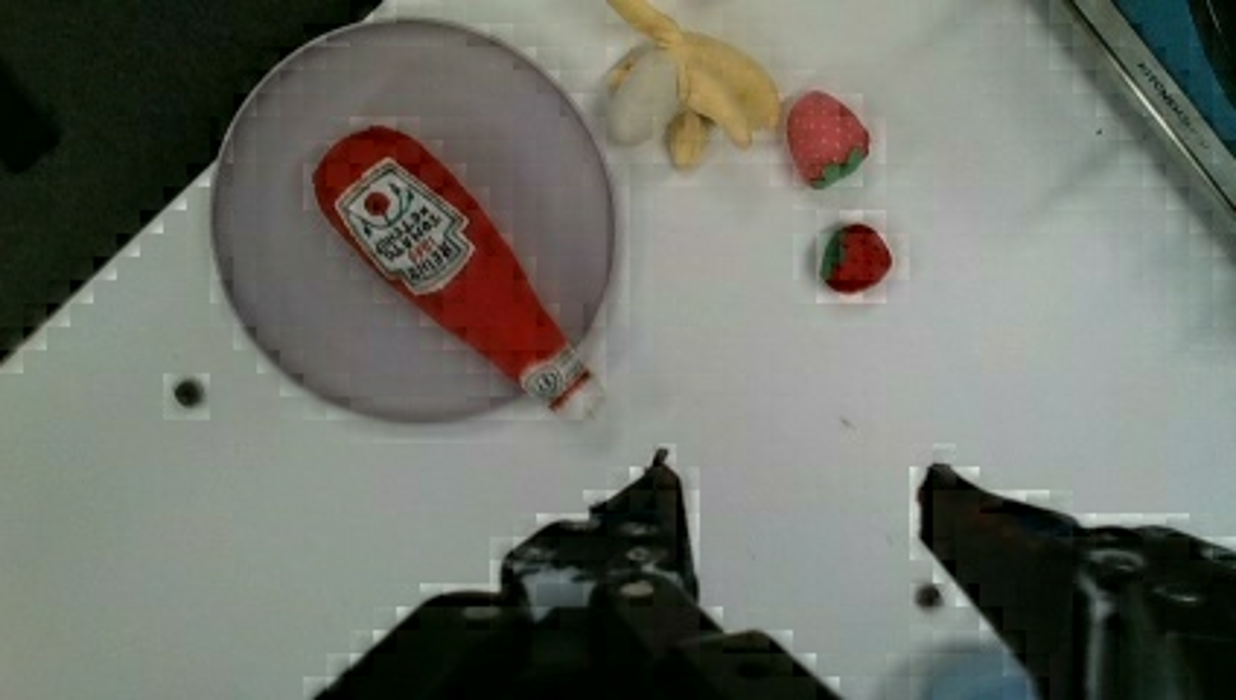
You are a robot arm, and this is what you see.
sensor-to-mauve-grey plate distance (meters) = 0.51
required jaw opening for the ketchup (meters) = 0.06
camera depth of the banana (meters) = 0.52
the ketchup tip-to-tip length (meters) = 0.21
